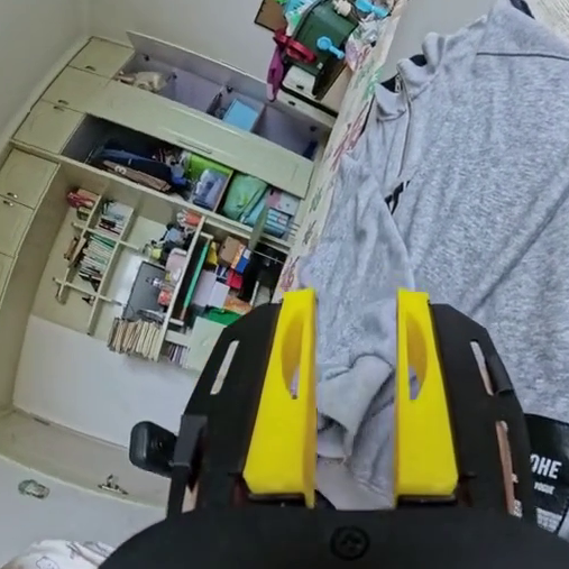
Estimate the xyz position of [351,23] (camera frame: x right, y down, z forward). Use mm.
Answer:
(430, -2170, 2094)

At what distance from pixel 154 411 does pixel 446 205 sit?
13.227 ft

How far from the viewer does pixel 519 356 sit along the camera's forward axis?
8.80 inches

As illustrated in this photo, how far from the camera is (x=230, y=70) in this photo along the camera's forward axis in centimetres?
333.7

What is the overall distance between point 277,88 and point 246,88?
38.80 inches

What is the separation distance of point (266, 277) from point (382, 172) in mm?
3150

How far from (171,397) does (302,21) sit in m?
4.100

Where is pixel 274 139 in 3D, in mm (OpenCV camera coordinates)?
(-189, -1907, 4019)

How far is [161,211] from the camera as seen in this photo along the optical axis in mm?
3664

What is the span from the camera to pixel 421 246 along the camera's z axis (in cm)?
41.8

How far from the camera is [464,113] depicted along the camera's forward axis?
42.1cm

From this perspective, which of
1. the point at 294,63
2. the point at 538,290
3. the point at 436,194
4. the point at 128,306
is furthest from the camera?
the point at 128,306

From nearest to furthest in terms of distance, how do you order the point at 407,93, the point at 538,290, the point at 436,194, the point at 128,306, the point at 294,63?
the point at 538,290, the point at 436,194, the point at 407,93, the point at 294,63, the point at 128,306

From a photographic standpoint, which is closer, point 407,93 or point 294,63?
point 407,93

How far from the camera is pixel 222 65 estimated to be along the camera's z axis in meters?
3.306

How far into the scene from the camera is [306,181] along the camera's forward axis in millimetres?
3737

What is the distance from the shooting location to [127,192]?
343.8 cm

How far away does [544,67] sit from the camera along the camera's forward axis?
0.859ft

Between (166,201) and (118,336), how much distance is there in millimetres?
1529

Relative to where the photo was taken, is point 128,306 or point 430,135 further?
point 128,306

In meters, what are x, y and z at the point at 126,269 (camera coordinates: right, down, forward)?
(-1.979, -0.197, 3.781)

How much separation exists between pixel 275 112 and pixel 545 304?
430.1cm

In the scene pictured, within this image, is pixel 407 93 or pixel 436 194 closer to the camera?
pixel 436 194
